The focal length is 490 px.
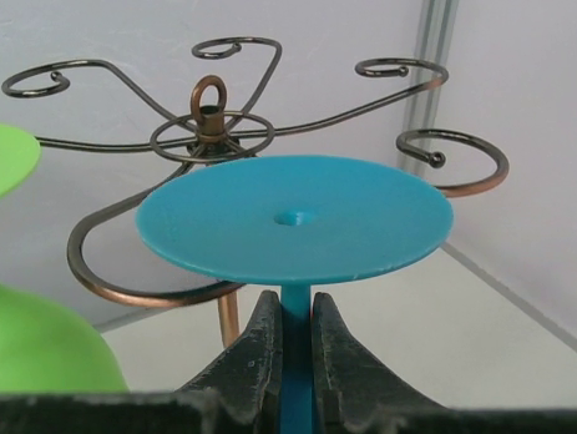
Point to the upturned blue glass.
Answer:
(295,220)

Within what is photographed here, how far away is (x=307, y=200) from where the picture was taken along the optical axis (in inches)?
5.04

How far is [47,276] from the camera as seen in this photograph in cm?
56.4

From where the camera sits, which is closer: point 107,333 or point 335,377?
point 335,377

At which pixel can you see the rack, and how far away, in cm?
[207,120], 22.1 cm

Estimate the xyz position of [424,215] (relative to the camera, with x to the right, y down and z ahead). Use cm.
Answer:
(3.3, 0.0, 11.6)

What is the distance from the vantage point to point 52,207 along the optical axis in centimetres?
53.1

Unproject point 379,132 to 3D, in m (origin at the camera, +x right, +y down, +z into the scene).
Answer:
(0.132, -0.121, 0.711)

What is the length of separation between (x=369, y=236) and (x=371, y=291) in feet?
1.729

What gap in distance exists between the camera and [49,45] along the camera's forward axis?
45.7 cm

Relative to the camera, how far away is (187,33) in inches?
20.15

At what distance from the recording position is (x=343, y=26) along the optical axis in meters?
0.596

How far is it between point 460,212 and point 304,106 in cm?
27.7

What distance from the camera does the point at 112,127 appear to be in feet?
1.710

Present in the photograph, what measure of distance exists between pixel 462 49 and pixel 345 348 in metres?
0.623

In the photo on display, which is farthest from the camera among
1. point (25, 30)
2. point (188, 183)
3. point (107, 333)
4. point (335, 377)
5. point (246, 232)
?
point (107, 333)

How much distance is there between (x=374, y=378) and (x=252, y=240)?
4.2 cm

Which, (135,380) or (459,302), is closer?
(135,380)

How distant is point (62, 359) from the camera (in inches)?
8.04
